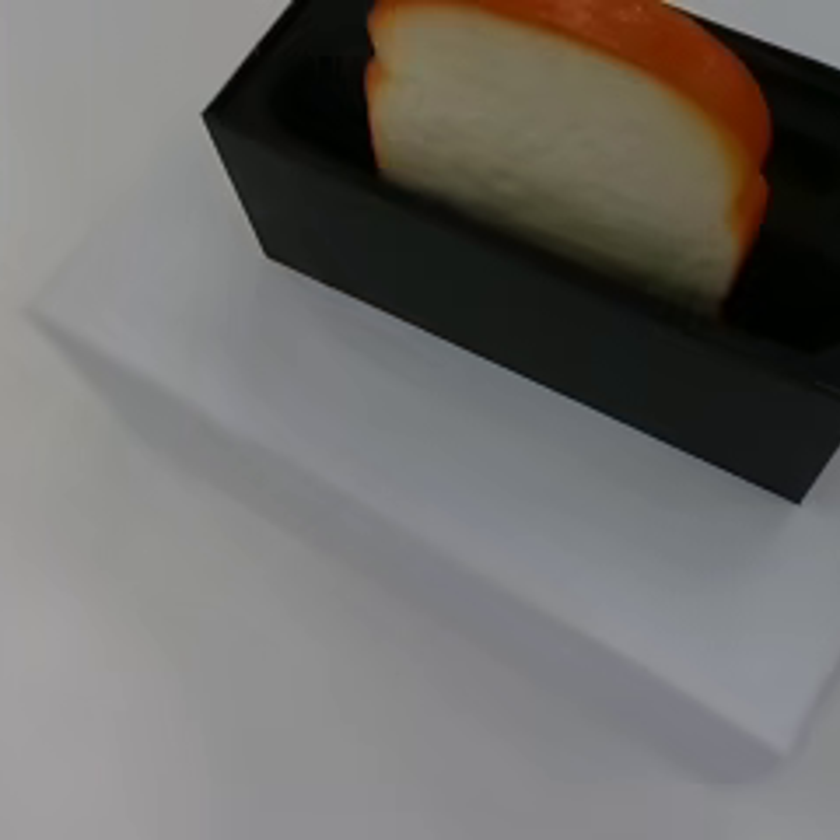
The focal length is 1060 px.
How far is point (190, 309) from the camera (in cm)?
34.8
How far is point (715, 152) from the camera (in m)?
0.239
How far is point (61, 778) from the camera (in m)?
0.385
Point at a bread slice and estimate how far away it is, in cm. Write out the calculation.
Pixel: (596, 127)
Opposite edges: (373, 32), (763, 188)
Span in the image = sqrt((763 - 373)**2 + (188 - 32)**2) = 420 px
True span ~ 9.7 cm
Distance from the camera = focal length * true span / span in the image = 1060 * 9.7 / 420 = 24.5 cm
